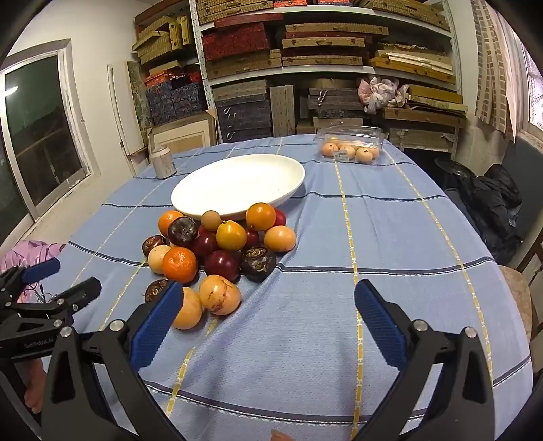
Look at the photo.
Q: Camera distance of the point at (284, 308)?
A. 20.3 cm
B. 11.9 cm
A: A. 20.3 cm
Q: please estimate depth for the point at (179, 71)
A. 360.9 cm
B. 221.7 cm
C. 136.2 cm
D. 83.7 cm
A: C. 136.2 cm
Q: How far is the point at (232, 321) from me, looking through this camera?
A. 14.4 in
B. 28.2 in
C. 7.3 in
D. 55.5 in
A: C. 7.3 in
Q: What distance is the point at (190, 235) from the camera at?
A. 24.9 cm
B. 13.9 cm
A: A. 24.9 cm
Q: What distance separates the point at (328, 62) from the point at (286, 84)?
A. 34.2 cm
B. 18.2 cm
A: A. 34.2 cm
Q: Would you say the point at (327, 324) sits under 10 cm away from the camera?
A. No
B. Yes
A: A. No
